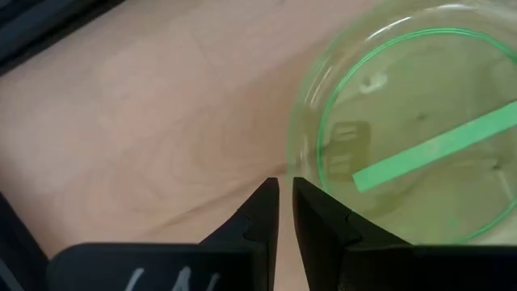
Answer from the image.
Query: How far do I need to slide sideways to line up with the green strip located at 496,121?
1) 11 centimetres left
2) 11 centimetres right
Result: 2
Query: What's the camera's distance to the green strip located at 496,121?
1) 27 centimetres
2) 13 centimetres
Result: 2
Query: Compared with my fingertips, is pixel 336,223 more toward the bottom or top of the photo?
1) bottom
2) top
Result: 1
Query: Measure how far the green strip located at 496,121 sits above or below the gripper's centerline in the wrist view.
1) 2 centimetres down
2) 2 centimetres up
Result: 2
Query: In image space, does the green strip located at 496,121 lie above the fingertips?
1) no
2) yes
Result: 2
